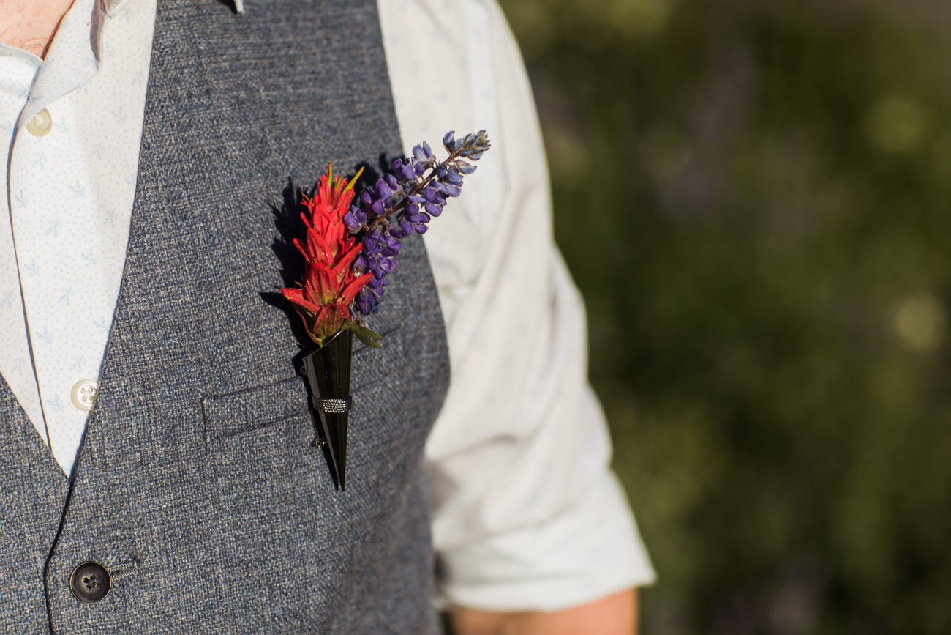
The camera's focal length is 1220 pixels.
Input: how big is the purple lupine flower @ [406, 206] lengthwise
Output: 9 cm
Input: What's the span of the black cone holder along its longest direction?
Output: 6 cm
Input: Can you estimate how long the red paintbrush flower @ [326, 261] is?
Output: 7 cm
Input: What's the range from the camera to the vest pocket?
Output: 52 cm
